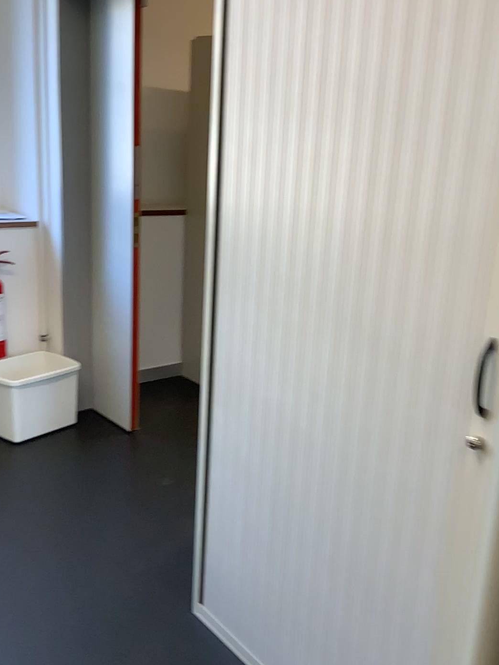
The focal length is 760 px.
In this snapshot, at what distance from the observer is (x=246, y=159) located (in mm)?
1931

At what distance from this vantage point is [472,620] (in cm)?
152

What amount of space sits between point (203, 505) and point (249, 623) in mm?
366

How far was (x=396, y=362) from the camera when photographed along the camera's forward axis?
157cm

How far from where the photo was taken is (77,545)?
275 centimetres

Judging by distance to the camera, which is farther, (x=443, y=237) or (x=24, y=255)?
(x=24, y=255)

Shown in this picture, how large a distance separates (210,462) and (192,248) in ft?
7.92

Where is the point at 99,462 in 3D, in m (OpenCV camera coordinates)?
(-0.67, 0.58, 3.41)

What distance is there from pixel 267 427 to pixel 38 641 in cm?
98

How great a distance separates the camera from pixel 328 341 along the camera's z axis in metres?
1.74

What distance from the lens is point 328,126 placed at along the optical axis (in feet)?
5.45

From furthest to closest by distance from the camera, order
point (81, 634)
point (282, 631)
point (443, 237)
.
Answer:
point (81, 634) → point (282, 631) → point (443, 237)

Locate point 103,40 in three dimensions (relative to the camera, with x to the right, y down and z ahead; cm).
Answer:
(-65, -131, 346)

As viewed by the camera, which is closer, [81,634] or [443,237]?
[443,237]

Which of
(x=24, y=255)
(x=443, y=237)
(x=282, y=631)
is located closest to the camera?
(x=443, y=237)

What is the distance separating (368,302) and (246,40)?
0.74 meters

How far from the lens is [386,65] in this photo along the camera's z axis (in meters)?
1.50

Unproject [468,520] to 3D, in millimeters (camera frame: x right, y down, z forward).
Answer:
(422, 363, 1459)

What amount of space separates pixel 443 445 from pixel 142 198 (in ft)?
10.7

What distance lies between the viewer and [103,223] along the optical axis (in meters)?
3.64

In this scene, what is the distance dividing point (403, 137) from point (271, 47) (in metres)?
0.49

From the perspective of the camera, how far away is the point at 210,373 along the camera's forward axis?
7.19ft
